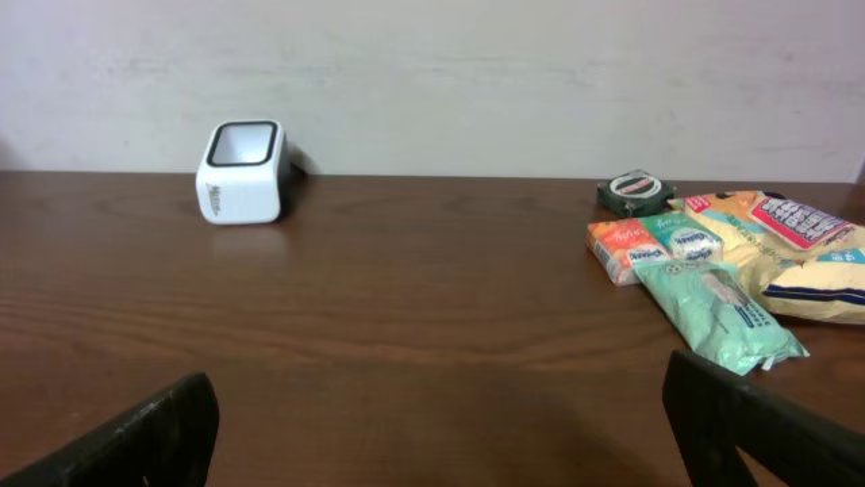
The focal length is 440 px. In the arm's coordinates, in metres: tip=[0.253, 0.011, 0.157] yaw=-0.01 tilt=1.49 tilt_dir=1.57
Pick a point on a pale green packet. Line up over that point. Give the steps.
Pale green packet: pixel (717, 314)
Spot straight below the gripper: below the picture
Gap right in the picture ≈ 0.209 m
Gap up in the picture ≈ 0.189 m
Picture right, in the arm's axes = (cos(yaw), sin(yaw)) = (cos(-0.01), sin(-0.01)) = (1.000, -0.010)
Picture up, in the arm's axes = (-sin(yaw), cos(yaw)) = (0.010, 1.000)
Move = gap right * picture right + gap up * picture up = 0.209 * (1.000, -0.010) + 0.189 * (0.010, 1.000) = (0.211, 0.187) m
Target = tip + move = (0.253, 0.011) + (0.211, 0.187) = (0.464, 0.198) m
Distance to move = sqrt(0.211^2 + 0.187^2) = 0.282 m
Already lined up (within 0.02 m)? 0.282 >= 0.02, so no
